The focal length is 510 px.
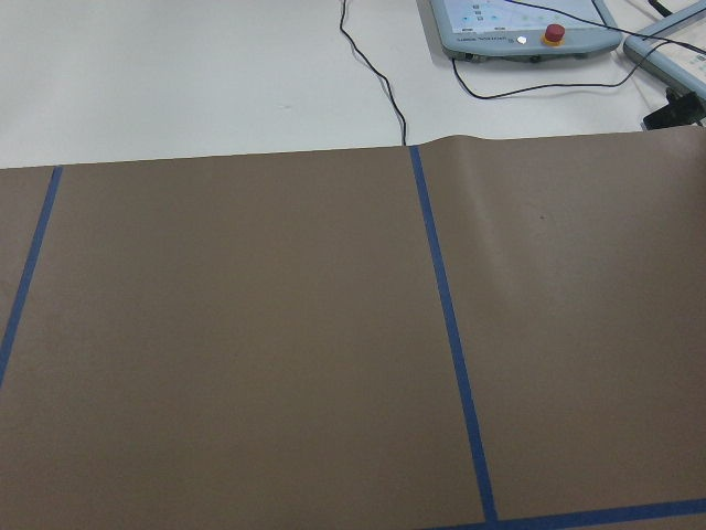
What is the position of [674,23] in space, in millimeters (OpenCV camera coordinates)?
(536, -408, 851)

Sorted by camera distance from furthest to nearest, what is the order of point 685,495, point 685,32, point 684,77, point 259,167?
point 685,32, point 684,77, point 259,167, point 685,495

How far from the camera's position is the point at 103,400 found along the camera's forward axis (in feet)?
1.424

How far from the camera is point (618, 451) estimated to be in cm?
41.7

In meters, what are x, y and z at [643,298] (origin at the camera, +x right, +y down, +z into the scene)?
(0.278, 0.029, 0.491)

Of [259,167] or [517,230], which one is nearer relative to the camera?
[517,230]

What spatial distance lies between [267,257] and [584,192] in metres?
0.348

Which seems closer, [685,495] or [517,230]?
[685,495]

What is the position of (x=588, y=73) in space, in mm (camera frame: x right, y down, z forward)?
(380, -315, 829)

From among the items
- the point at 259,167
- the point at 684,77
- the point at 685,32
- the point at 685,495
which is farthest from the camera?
the point at 685,32

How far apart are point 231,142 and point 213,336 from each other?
1.206 feet

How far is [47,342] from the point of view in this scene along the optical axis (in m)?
0.461

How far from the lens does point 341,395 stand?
1.439 ft

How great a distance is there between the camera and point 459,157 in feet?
1.911

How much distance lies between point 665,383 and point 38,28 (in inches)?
41.47

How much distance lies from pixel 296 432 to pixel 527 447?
18.9 centimetres

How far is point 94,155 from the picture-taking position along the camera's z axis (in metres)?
0.722

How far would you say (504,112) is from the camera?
78.2cm

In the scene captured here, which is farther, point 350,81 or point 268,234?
point 350,81

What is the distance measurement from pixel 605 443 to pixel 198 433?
0.334 meters

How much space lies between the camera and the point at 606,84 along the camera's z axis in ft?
2.680

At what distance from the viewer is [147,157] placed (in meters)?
0.722

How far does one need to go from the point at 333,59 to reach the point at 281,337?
0.553m
